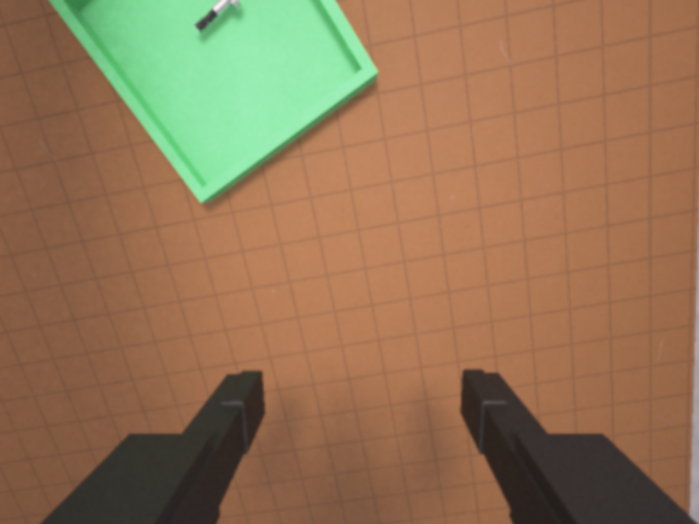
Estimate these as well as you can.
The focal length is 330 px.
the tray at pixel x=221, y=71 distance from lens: 0.22 meters
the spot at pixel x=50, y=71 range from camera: 0.22 meters
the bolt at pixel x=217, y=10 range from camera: 0.20 meters
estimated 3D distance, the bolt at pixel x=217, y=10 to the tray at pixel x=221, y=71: 0.03 meters
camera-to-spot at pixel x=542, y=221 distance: 0.23 meters
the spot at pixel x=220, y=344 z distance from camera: 0.26 meters
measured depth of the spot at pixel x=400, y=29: 0.21 meters
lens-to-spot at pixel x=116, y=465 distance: 0.08 meters
